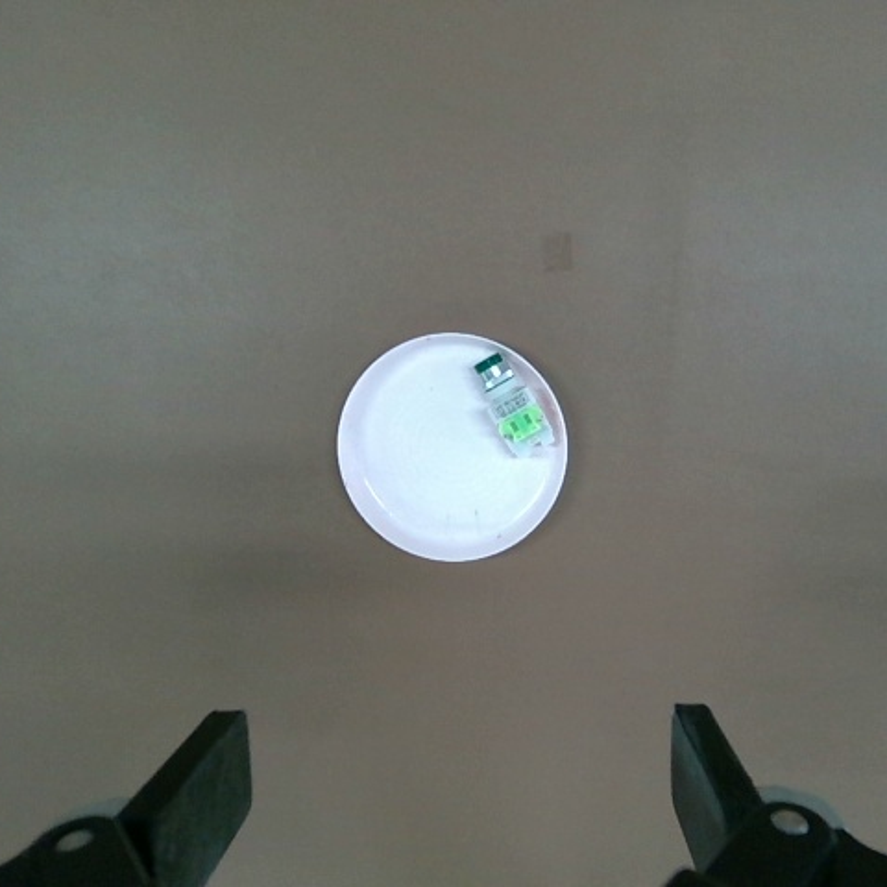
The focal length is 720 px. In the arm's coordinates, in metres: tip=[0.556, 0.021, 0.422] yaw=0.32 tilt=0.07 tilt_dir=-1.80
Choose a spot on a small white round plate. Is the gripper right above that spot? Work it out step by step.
Small white round plate: at (433, 479)
Spot straight below the gripper: (517, 451)
Offset right in the picture ≈ -0.071 m
Offset up in the picture ≈ -0.024 m
Picture right, in the arm's axes = (cos(yaw), sin(yaw)) = (cos(0.32), sin(0.32)) = (0.949, 0.315)
Picture up, in the arm's axes = (-sin(yaw), cos(yaw)) = (-0.315, 0.949)
Move = offset right * picture right + offset up * picture up = -0.071 * (0.949, 0.315) + (-0.024) * (-0.315, 0.949) = (-0.060, -0.045) m
Goal = tip + move = (0.556, 0.021) + (-0.060, -0.045) = (0.496, -0.024) m
Distance to move = sqrt((-0.060)^2 + (-0.045)^2) = 0.075 m
Lined up (within 0.02 m)? 0.075 >= 0.02, so no
